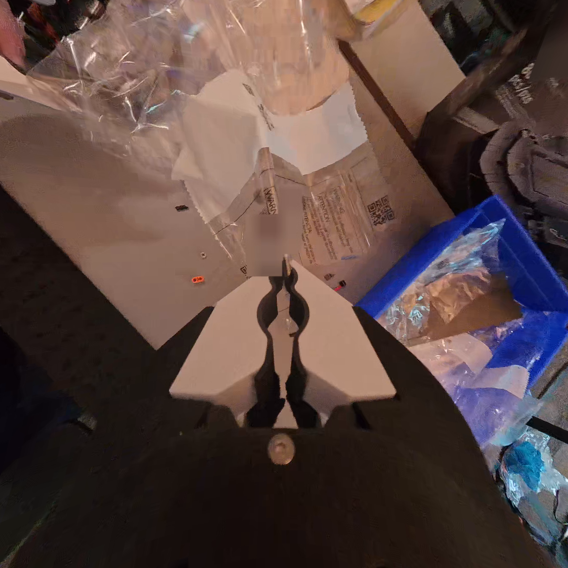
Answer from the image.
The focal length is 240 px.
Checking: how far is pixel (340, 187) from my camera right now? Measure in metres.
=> Pixel (340, 187) sits about 0.370 m away.
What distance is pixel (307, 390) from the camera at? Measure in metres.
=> Somewhere near 0.073 m.
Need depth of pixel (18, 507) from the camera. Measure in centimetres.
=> Close to 36.1 cm.
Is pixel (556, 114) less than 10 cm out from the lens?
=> no
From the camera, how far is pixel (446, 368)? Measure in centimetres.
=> 34.0 cm or so.
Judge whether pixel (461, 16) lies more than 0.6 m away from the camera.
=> yes
